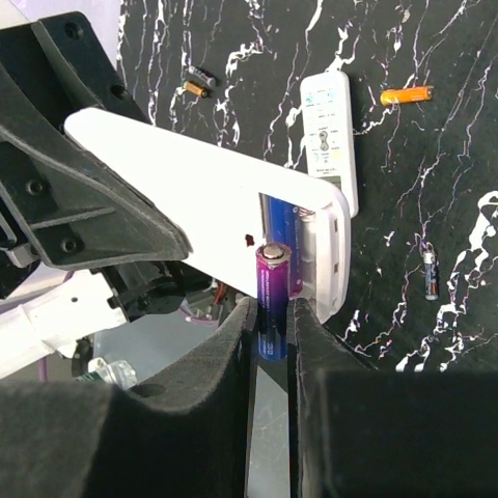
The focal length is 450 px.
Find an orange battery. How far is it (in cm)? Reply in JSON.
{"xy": [419, 93], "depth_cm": 35.7}
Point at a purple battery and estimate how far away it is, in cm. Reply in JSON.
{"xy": [272, 254], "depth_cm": 13.8}
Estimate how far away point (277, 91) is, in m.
0.465
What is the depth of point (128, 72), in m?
0.646
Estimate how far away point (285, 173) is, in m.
0.138
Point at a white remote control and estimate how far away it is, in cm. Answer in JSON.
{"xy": [324, 87], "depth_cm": 40.0}
